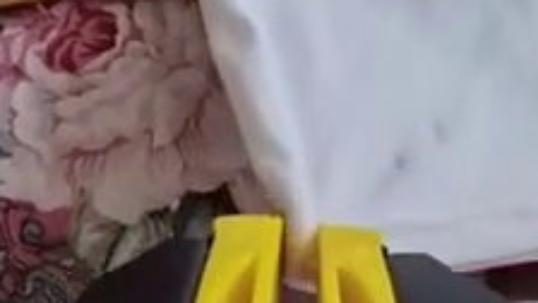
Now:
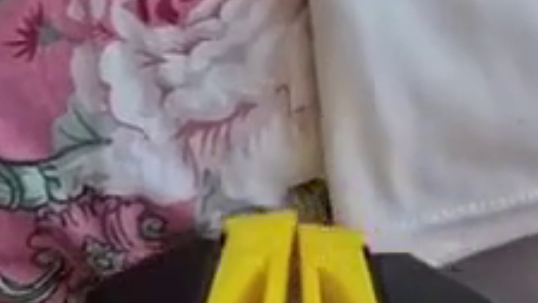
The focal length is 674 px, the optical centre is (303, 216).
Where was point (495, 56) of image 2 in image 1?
[314, 126]
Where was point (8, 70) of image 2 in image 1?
out of view
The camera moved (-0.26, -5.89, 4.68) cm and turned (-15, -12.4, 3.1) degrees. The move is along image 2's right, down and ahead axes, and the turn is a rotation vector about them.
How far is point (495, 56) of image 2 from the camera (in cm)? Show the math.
In image 1: (314, 126)
Lens distortion: too large to triangulate
Estimated depth ≈ 20.8 cm
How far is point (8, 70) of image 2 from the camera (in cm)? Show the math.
In image 1: out of view, so can't triangulate
Estimated depth ≈ 19.0 cm
